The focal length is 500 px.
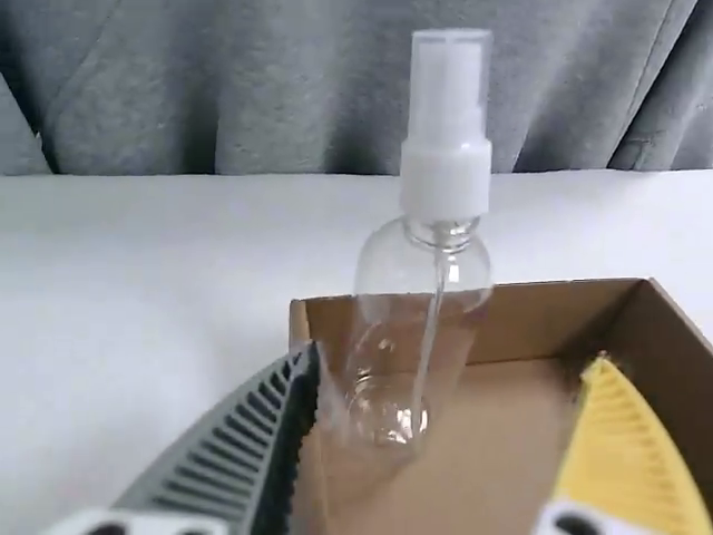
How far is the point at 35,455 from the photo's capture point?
21.5 cm

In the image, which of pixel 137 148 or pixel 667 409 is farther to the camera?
pixel 137 148

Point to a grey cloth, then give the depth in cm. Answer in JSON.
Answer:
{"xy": [224, 90], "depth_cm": 34.3}

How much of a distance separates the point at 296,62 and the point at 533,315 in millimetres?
223

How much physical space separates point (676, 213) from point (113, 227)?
0.403m

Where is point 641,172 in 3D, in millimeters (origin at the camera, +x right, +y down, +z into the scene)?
(237, -83, 423)

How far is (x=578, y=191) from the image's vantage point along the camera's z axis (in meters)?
0.395

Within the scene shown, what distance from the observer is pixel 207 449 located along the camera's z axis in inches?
3.65

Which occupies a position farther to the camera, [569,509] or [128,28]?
[128,28]

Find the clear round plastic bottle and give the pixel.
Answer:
[418,323]

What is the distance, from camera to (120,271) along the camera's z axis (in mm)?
298

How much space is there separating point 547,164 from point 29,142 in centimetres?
39.5

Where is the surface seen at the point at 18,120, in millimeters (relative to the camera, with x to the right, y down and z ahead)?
(-230, -102, 342)

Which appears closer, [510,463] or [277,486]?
[277,486]

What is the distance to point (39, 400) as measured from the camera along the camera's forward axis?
23.4 centimetres

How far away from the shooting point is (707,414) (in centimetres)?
20.9

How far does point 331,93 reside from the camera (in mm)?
355

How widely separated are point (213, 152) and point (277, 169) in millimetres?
49

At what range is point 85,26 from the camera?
1.009 feet
